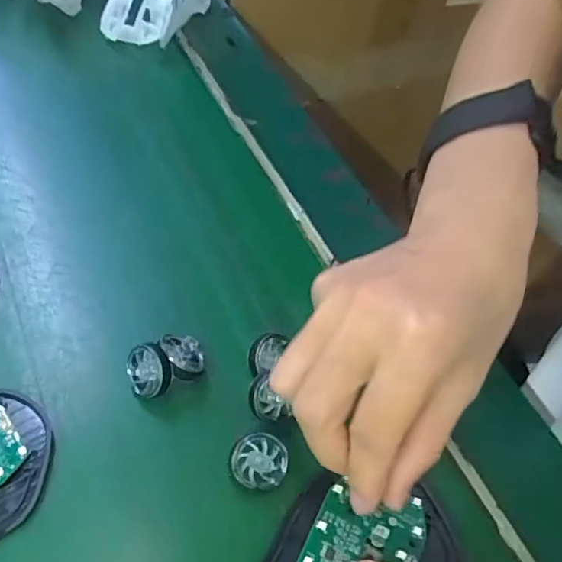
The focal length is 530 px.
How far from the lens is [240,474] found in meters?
0.228

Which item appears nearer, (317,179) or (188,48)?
(317,179)

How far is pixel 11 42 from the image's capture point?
43.9 centimetres

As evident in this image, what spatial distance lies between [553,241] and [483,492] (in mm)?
806

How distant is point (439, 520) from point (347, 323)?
0.366 ft

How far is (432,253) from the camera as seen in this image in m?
0.234

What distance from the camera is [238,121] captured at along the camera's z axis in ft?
1.351

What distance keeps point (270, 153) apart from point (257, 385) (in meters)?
0.191

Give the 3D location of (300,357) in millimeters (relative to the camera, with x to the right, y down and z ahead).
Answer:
(7, 32, 218)

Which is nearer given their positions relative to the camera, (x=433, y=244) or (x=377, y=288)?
(x=377, y=288)

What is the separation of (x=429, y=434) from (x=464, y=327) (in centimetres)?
4.8

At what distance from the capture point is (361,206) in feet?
1.214

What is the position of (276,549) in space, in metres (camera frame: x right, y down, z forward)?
(-0.001, 0.115, 0.213)

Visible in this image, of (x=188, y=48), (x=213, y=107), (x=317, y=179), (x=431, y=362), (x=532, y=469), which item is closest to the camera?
(x=431, y=362)

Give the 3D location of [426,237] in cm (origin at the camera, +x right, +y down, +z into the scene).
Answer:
(5.8, -1.5, 24.6)

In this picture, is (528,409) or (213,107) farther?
(213,107)

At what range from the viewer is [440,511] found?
24.7 centimetres

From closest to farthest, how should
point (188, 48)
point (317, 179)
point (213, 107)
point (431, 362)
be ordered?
point (431, 362) < point (317, 179) < point (213, 107) < point (188, 48)

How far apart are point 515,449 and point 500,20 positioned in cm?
25.6

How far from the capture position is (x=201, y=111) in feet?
1.385

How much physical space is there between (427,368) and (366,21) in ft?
2.000

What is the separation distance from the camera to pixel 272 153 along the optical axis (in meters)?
0.389

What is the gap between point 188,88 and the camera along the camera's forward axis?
1.449 feet
